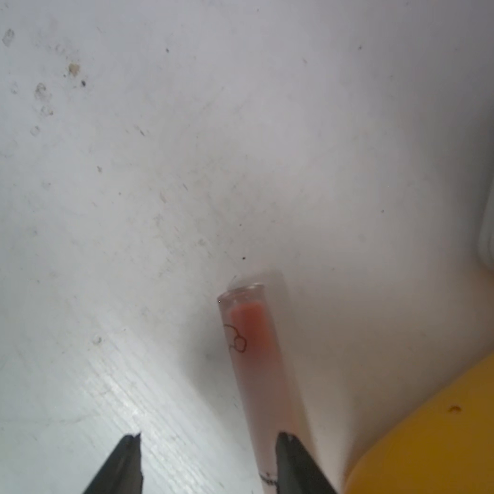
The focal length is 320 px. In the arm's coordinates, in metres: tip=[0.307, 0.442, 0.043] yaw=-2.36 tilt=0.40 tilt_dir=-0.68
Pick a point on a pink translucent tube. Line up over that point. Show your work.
Pink translucent tube: pixel (255, 351)
Spot straight below the gripper: (209, 402)
Gap right in the image ≈ 0.018 m
Gap up in the image ≈ 0.021 m
Image right, in the arm's axes = (cos(yaw), sin(yaw)) = (cos(-2.36), sin(-2.36)) = (-0.710, -0.704)
Image up, in the arm's axes = (-sin(yaw), cos(yaw)) = (0.704, -0.710)
Move = gap right × image right + gap up × image up = 0.018 × (-0.710, -0.704) + 0.021 × (0.704, -0.710) = (0.002, -0.028) m
Goal = tip + move = (0.307, 0.442) + (0.002, -0.028) = (0.309, 0.414) m
Distance to move = √(0.002² + (-0.028)²) = 0.028 m
Lined up before moving (within 0.02 m)? 0.028 ≥ 0.02, so no
